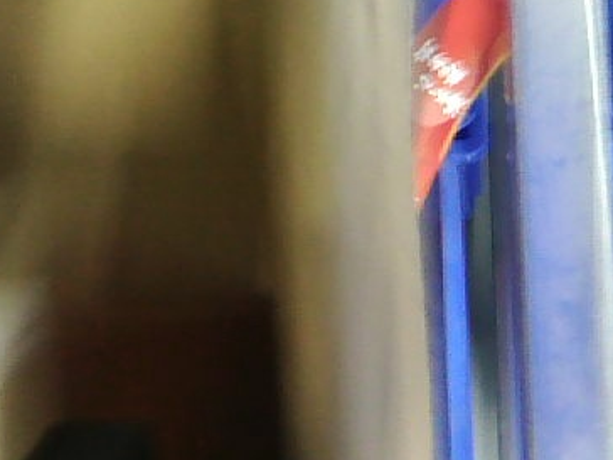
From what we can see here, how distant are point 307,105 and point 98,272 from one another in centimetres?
14.7

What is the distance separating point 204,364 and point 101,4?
0.16 metres

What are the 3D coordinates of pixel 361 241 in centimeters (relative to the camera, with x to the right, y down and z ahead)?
(0.8, 0.2, 12.4)

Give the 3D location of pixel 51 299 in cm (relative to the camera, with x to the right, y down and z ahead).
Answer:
(-7.4, 2.0, 25.1)

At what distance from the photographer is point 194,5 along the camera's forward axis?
0.32 meters

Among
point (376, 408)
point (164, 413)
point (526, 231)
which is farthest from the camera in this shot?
point (526, 231)

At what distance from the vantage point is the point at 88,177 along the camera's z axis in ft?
0.93

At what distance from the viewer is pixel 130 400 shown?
228mm

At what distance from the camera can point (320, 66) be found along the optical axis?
127 millimetres

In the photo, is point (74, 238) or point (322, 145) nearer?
point (322, 145)

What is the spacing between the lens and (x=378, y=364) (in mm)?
124

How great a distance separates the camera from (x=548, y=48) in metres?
0.32

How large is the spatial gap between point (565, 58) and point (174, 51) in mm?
148

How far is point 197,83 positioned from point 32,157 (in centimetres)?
6.1

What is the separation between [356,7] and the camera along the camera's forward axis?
132mm

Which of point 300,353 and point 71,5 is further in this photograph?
point 71,5

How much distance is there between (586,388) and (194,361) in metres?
0.13

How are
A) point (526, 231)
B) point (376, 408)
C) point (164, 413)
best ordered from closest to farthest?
point (376, 408), point (164, 413), point (526, 231)

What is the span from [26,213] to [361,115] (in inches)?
6.85

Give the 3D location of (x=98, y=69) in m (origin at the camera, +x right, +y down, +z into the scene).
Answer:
(-0.074, -0.057, 0.311)

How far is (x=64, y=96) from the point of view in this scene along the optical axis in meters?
0.31

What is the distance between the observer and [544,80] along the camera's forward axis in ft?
1.04
